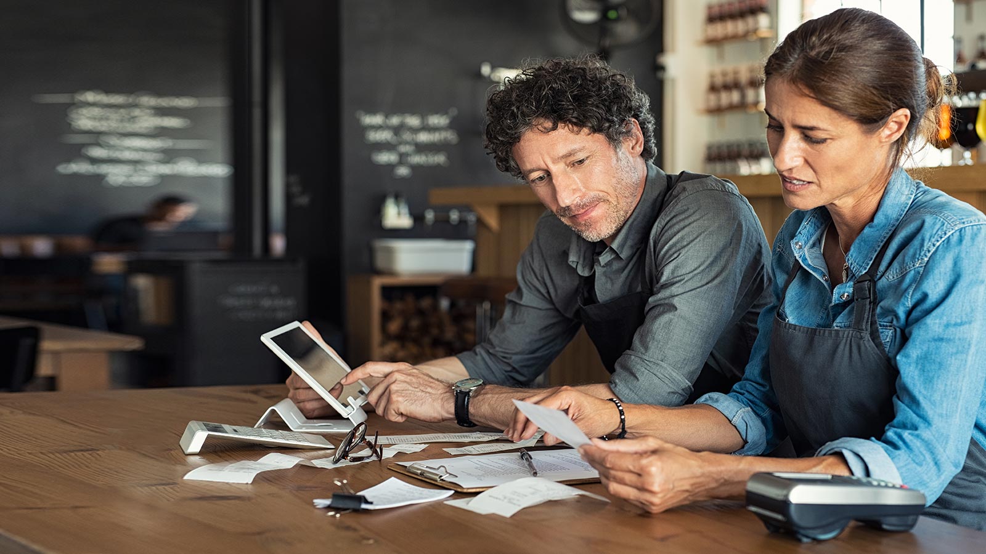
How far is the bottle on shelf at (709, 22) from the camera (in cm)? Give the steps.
Opposite edges: (711, 2), (709, 42)
Physical size ≈ 27.3 cm
Size in pixels = √((711 - 709)² + (42 - 2)²) = 40 px
Focal length ≈ 1080 px
Depth = focal length × physical size / size in pixels = 1080 × 27.3 / 40 = 737.1 cm
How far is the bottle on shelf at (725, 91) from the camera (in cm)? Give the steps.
Opposite edges: (726, 68), (726, 109)
Physical size ≈ 27.7 cm
Size in pixels = 109 - 68 = 41 px
Depth = focal length × physical size / size in pixels = 1080 × 27.7 / 41 = 729.7 cm
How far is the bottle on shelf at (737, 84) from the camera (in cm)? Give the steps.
Opposite edges: (737, 66), (737, 107)
Physical size ≈ 27.5 cm
Size in pixels = 107 - 66 = 41 px
Depth = focal length × physical size / size in pixels = 1080 × 27.5 / 41 = 724.4 cm
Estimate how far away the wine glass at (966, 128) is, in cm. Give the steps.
Opposite edges: (968, 91), (968, 164)
Physical size ≈ 21.1 cm
Size in pixels = 164 - 91 = 73 px
Depth = focal length × physical size / size in pixels = 1080 × 21.1 / 73 = 312.2 cm
